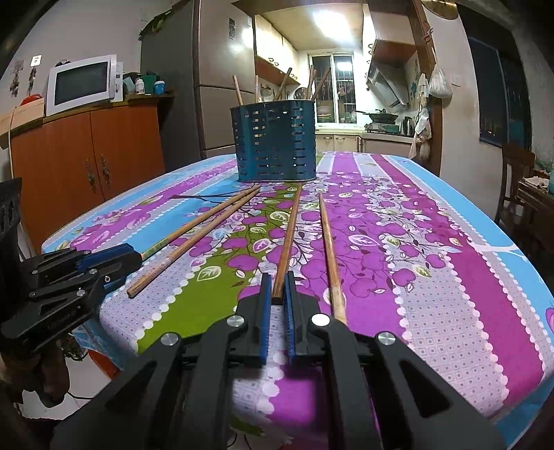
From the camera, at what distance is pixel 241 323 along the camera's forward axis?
74mm

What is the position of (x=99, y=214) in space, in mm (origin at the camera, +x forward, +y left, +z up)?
(317, 362, 29)

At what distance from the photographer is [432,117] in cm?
103.8

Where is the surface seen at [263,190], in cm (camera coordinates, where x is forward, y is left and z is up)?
(32.0, 2.2, 5.8)

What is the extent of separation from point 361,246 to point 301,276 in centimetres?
6.2

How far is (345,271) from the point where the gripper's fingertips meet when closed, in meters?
0.047

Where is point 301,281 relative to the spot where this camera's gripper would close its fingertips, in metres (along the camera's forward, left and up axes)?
(0.007, -0.014, 0.002)

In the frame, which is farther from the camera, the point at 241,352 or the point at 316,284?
the point at 316,284

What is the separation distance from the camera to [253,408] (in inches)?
2.50

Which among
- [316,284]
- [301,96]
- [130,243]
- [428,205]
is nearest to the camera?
[316,284]

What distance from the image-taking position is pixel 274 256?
164 millimetres

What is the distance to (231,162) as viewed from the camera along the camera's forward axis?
62.9 cm

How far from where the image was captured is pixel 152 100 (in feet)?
2.696

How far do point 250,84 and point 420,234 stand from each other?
4.676ft

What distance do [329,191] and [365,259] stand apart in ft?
0.550

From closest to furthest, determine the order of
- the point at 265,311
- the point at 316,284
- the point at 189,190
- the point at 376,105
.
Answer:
the point at 265,311, the point at 316,284, the point at 189,190, the point at 376,105

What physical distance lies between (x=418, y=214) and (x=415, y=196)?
0.074 m

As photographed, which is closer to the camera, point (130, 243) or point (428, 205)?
point (130, 243)

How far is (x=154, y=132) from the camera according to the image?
90.5cm

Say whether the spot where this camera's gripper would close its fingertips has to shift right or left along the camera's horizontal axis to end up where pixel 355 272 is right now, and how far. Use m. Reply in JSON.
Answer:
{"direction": "right", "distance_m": 0.052}

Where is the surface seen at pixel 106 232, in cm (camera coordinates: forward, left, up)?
(23.5, 24.9, -0.4)

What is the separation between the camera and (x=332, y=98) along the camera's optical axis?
121.55 inches

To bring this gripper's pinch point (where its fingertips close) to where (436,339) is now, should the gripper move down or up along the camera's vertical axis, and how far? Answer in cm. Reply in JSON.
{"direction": "down", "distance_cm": 2.2}

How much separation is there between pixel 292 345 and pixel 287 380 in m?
0.025

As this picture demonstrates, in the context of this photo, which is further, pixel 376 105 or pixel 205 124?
pixel 376 105

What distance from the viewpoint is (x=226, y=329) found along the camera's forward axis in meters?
0.069

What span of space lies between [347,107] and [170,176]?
3.517 meters
